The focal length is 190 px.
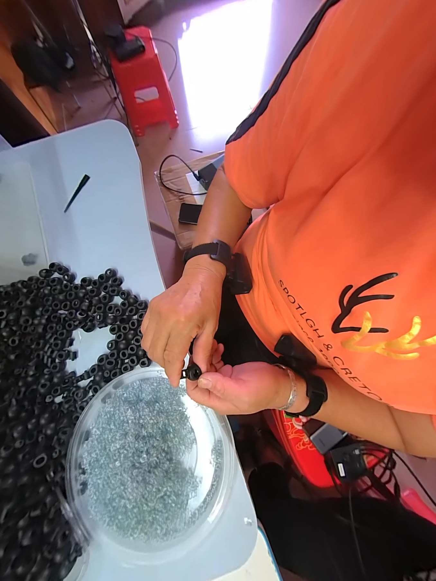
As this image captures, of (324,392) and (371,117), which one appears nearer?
(371,117)

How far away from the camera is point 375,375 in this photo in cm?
18.2

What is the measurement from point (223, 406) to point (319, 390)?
127mm

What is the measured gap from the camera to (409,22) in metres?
0.100

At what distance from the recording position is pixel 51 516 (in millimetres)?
243

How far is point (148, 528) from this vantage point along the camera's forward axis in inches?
9.71

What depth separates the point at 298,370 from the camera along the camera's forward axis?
0.848 ft

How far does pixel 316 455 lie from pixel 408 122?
70.2cm

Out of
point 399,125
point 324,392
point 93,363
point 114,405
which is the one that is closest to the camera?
point 399,125

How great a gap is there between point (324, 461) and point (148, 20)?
322.3 cm

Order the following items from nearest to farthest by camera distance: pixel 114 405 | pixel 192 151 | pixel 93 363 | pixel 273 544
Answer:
1. pixel 114 405
2. pixel 93 363
3. pixel 273 544
4. pixel 192 151

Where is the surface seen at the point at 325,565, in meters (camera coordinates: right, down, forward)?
(0.255, 0.648, 0.437)

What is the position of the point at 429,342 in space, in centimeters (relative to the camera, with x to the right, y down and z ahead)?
(16.9, 4.1, 14.7)

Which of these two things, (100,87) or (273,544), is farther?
(100,87)

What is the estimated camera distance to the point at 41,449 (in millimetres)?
263

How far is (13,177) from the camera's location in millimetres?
383

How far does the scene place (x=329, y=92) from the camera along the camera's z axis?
0.442ft

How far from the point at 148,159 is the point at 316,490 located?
2112 millimetres

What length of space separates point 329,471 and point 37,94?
2.496 meters

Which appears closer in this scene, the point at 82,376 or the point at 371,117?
the point at 371,117

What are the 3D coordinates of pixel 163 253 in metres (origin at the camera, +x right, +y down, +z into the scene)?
(-0.320, -0.218, 1.088)

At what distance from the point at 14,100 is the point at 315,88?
64.62 inches

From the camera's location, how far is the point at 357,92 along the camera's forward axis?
124 millimetres
